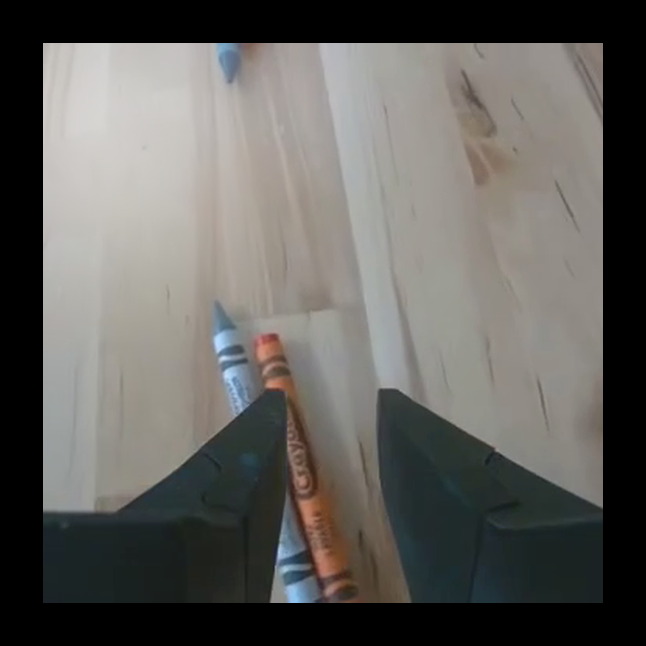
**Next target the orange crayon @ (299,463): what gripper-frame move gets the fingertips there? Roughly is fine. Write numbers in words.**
one centimetre left / three centimetres down / two centimetres forward

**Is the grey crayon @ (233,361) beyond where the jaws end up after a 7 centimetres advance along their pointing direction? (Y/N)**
N

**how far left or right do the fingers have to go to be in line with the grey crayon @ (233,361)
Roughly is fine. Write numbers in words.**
three centimetres left

